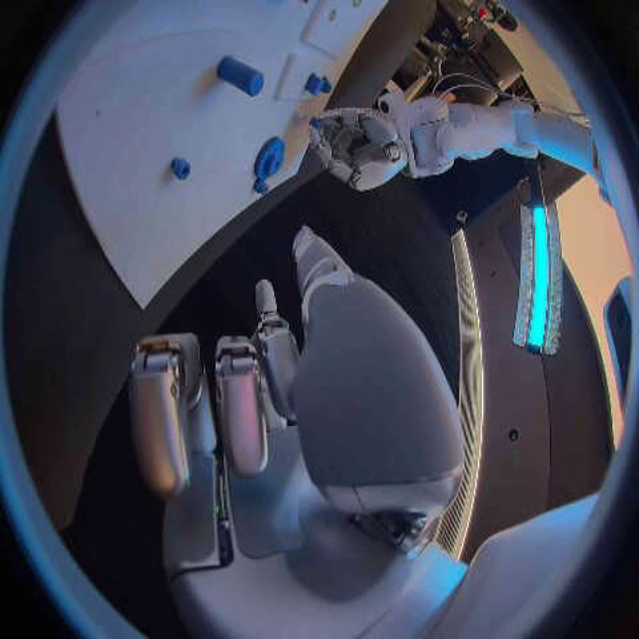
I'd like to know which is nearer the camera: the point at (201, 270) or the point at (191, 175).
The point at (191, 175).

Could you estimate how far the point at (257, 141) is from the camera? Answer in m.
0.187 m.

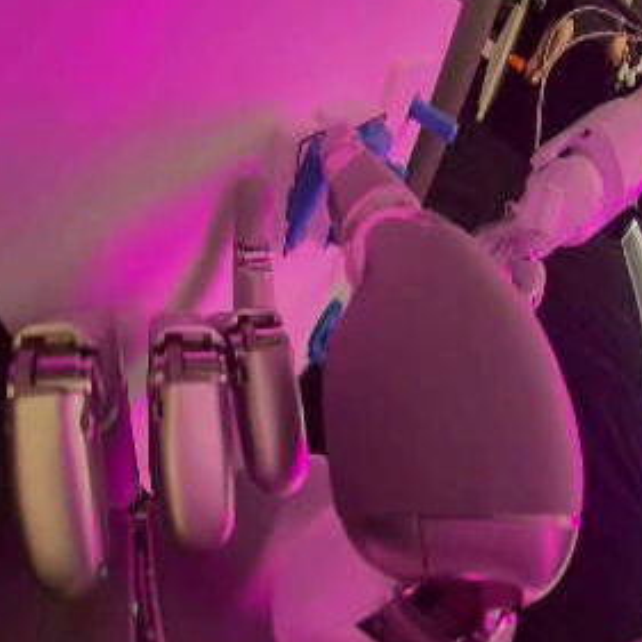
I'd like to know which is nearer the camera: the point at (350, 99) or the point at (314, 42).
The point at (314, 42).

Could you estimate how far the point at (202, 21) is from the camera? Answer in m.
0.066 m.

